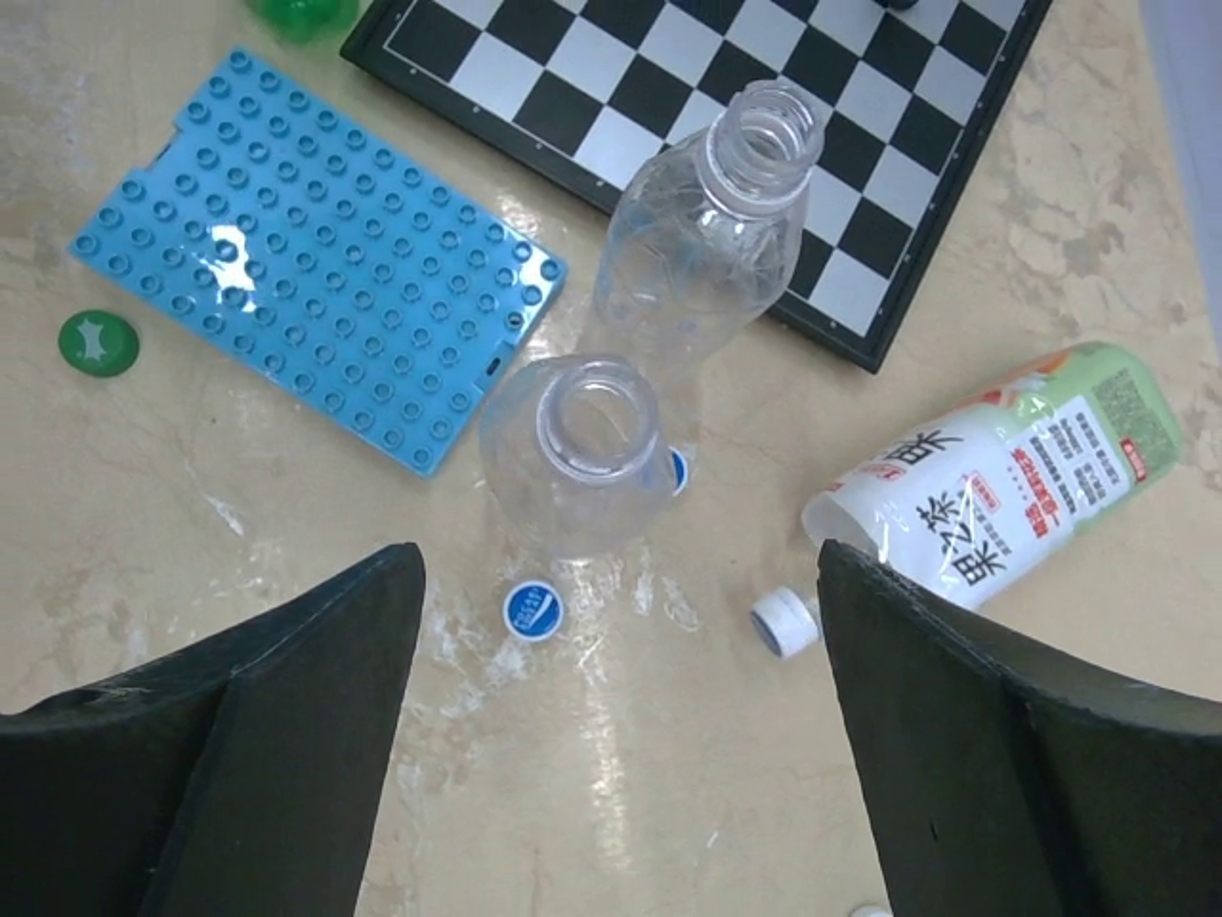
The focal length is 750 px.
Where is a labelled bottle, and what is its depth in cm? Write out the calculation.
Pixel: (965, 505)
Edges: (951, 410), (1044, 556)
Size in pixels = √((1044 - 951)² + (556 - 410)²) = 173 px
Actual size ≈ 8.0 cm
Depth = focal length × actual size / size in pixels = 750 × 8.0 / 173 = 34.7 cm
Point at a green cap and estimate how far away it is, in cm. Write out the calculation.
Pixel: (100, 342)
Edges: (84, 372), (113, 314)
Size in pixels = √((113 - 84)² + (372 - 314)²) = 65 px
Actual size ≈ 2.9 cm
Depth = focal length × actual size / size in pixels = 750 × 2.9 / 65 = 33.5 cm
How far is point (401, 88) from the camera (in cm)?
36.6
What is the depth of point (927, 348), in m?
0.427
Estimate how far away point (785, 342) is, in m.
0.411
